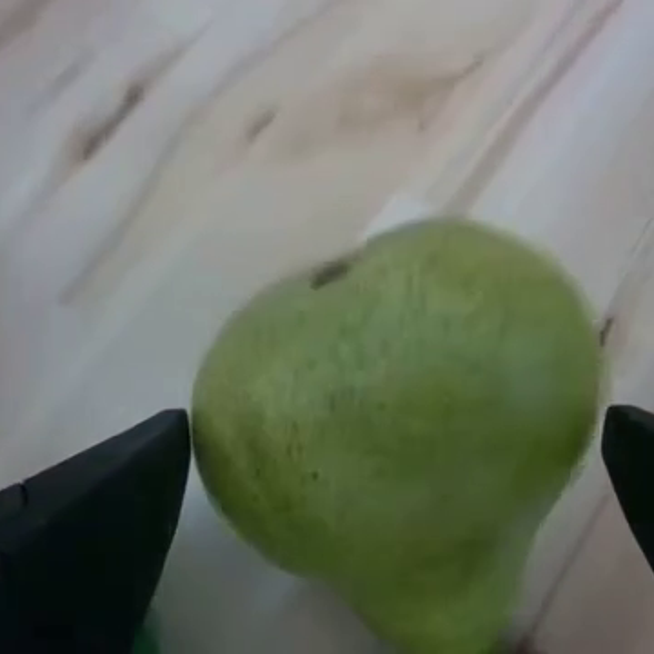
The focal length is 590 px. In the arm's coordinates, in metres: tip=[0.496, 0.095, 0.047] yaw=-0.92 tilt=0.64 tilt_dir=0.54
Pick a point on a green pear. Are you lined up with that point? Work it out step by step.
Green pear: pixel (396, 427)
Spot straight below the gripper: (397, 435)
Offset right in the picture: about -0.003 m
Offset up in the picture: about 0.000 m
Picture right, in the arm's axes = (cos(yaw), sin(yaw)) = (cos(-0.92), sin(-0.92)) = (0.606, -0.796)
Picture up, in the arm's axes = (-sin(yaw), cos(yaw)) = (0.796, 0.606)
Move = offset right * picture right + offset up * picture up = -0.003 * (0.606, -0.796) + 0.000 * (0.796, 0.606) = (-0.002, 0.002) m
Goal = tip + move = (0.496, 0.095) + (-0.002, 0.002) = (0.494, 0.097) m
Length of the move = sqrt((-0.002)^2 + 0.002^2) = 0.003 m
Lined up (within 0.02 m)? 0.003 < 0.02, so yes
